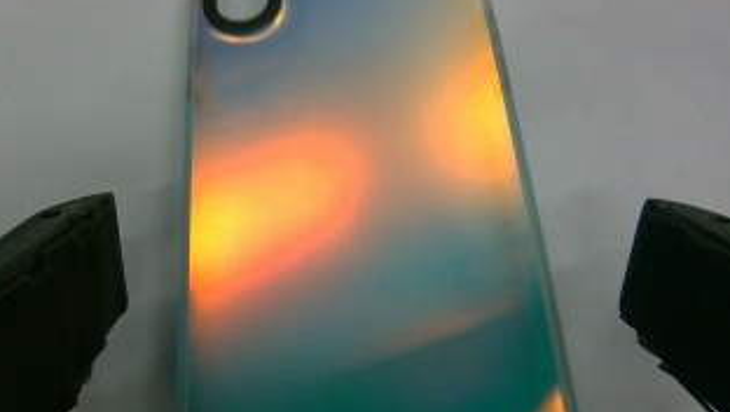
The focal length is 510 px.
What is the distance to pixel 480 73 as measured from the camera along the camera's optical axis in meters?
0.121

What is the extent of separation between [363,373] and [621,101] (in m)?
0.093

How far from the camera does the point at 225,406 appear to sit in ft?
0.308

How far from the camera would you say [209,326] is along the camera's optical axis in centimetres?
9.8

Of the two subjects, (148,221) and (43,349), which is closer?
(43,349)

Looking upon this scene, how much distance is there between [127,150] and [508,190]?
89 millimetres

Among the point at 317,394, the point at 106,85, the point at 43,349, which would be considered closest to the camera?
the point at 43,349

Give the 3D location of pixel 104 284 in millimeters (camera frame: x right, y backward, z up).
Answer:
(-43, -80, -13)

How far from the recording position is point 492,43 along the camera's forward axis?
12.5 cm

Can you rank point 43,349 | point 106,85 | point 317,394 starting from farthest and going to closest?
point 106,85
point 317,394
point 43,349

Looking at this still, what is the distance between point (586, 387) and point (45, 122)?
0.137 m

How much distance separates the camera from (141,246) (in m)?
0.111

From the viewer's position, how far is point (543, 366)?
0.101 meters

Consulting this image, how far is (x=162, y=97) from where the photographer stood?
4.84 inches

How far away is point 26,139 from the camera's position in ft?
0.383

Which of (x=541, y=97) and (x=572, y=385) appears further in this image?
(x=541, y=97)

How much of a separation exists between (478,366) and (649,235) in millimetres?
39

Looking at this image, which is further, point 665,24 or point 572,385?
point 665,24

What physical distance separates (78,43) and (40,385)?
3.78 inches

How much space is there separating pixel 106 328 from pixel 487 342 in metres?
0.070

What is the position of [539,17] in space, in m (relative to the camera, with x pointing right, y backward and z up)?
(0.046, -0.139, 0.051)

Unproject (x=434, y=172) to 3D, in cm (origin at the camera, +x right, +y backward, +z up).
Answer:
(1.5, -11.2, 0.7)

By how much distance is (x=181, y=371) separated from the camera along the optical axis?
95 millimetres
